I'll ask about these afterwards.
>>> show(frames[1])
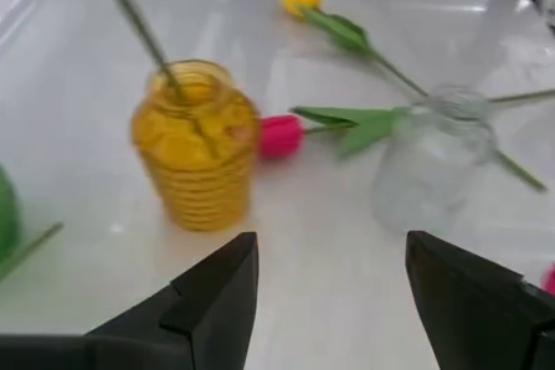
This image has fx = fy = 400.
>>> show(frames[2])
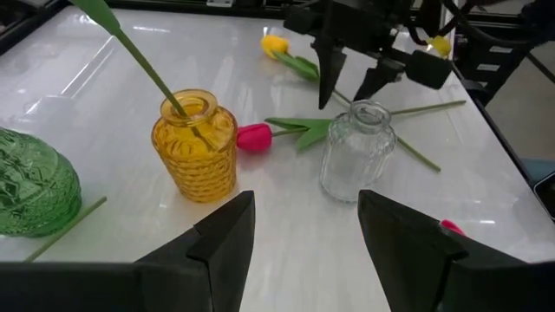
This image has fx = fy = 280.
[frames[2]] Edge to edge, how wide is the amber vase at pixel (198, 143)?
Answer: Around 6.8 centimetres, I'd say.
